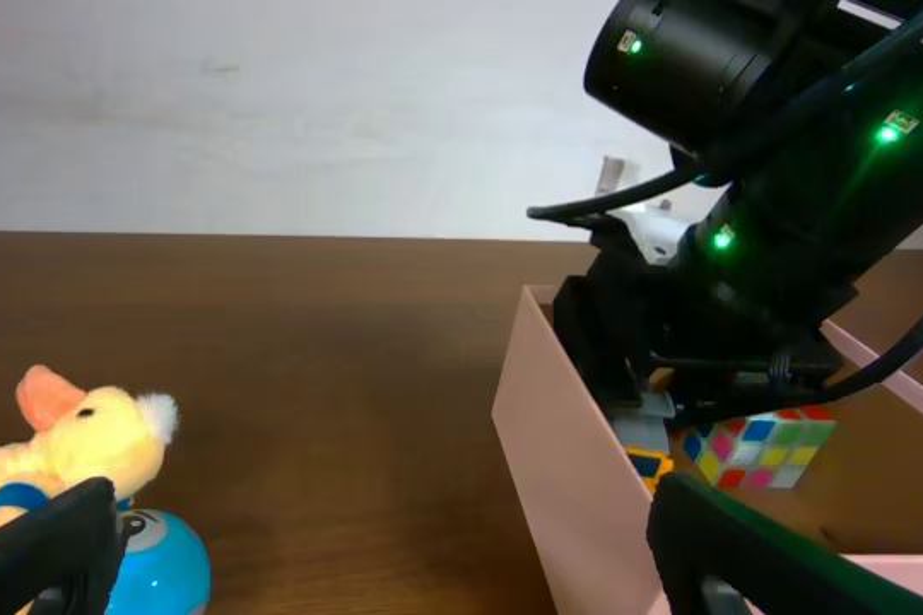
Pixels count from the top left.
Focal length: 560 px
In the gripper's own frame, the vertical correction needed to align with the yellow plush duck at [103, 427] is 3 in down.
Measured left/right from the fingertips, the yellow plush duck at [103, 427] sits 5 in left.
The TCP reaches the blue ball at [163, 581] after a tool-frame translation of 3 in left, 4 in down and 3 in forward.
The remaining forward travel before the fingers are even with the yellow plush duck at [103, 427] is 5 in.
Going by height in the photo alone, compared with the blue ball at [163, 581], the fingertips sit higher.
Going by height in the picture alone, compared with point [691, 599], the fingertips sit higher.
